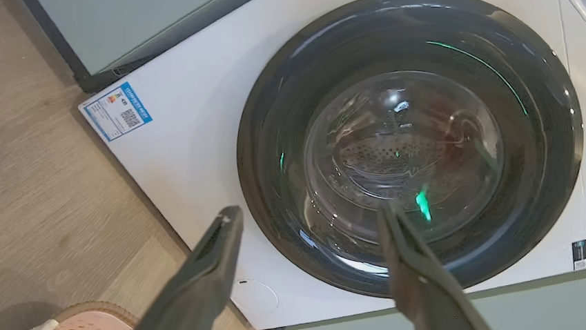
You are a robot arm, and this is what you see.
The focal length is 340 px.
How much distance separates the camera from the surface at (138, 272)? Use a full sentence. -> The estimated depth of the surface at (138, 272) from the camera is 24.4 inches.
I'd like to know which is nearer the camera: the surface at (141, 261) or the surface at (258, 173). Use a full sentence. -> Between the surface at (141, 261) and the surface at (258, 173), the one more in the foreground is the surface at (258, 173).
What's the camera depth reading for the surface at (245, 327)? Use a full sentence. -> From the lens, the surface at (245, 327) is about 32.0 inches away.
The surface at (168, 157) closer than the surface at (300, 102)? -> No
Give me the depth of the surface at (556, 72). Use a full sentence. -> The surface at (556, 72) appears at a camera distance of 14.6 inches.
